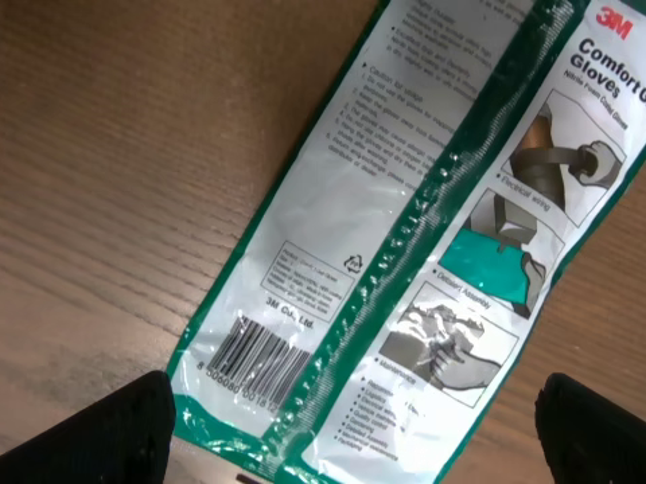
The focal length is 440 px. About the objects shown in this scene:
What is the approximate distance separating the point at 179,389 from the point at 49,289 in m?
0.072

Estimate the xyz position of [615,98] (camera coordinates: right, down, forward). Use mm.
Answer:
(122, -60, 173)

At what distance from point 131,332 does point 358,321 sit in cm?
10.3

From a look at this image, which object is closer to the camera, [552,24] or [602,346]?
[552,24]

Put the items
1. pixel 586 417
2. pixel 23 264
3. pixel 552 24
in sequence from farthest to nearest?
1. pixel 23 264
2. pixel 552 24
3. pixel 586 417

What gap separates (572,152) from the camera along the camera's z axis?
175 mm

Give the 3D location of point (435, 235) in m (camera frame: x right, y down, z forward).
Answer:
(0.048, -0.003, 0.182)

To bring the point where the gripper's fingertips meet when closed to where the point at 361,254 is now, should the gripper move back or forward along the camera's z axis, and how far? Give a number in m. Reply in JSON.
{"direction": "forward", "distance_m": 0.091}

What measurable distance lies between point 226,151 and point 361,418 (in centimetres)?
13.3

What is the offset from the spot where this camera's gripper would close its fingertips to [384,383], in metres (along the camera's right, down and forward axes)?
(0.022, 0.030, 0.099)

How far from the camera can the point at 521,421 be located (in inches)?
8.52

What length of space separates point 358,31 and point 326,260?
0.100 m

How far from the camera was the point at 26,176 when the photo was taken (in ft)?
0.629

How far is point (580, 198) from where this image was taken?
0.589 ft

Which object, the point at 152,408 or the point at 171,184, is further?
the point at 171,184

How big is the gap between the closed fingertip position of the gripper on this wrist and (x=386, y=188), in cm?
10.6

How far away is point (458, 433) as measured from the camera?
0.198m

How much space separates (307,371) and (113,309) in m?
0.091

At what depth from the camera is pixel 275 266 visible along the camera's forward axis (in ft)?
0.618

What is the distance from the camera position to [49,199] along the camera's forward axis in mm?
193

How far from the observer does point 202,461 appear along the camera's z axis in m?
0.214

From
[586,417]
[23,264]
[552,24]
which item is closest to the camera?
[586,417]

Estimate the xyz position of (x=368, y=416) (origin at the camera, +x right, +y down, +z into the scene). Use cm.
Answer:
(2.1, 7.9, 19.6)

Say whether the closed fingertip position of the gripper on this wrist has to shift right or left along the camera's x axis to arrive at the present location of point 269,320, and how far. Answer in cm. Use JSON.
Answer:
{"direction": "left", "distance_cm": 2.8}

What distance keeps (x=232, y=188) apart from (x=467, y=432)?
155 mm

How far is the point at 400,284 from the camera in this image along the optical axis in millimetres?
186
